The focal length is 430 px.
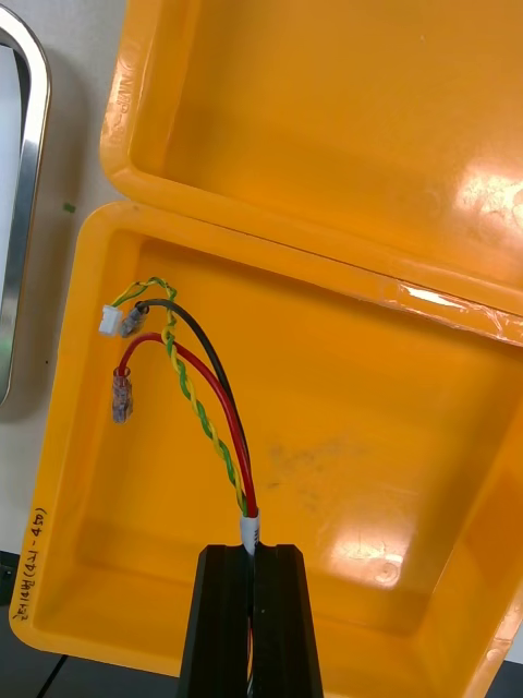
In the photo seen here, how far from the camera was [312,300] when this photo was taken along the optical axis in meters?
0.303

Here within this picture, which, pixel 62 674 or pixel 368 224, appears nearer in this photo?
pixel 368 224

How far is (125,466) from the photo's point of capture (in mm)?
332

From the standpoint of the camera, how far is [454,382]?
0.319 metres

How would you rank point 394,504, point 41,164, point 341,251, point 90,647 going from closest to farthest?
point 341,251, point 41,164, point 90,647, point 394,504

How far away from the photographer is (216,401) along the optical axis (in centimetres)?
32.0

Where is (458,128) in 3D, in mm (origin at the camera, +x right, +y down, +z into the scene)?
(134, -143, 276)

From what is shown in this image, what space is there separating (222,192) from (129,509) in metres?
0.251

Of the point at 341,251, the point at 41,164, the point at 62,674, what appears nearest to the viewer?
the point at 341,251

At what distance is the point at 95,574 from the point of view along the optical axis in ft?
1.131

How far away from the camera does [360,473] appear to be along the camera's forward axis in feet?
1.102

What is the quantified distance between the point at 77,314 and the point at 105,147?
0.089 metres

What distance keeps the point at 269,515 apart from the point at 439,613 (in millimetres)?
165

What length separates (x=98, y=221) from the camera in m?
0.227

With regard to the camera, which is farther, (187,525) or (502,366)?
(187,525)

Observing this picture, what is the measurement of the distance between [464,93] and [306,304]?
167 millimetres

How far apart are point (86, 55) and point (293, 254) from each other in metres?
0.186

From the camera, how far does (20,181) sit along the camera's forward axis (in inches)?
10.26

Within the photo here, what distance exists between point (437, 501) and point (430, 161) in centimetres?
25.5

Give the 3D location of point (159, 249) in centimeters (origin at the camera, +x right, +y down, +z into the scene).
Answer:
(-6.3, -6.8, 29.4)

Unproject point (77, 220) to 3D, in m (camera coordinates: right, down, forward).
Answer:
(-0.118, -0.086, 0.289)

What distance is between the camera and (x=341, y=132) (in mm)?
276

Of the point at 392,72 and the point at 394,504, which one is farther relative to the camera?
the point at 394,504
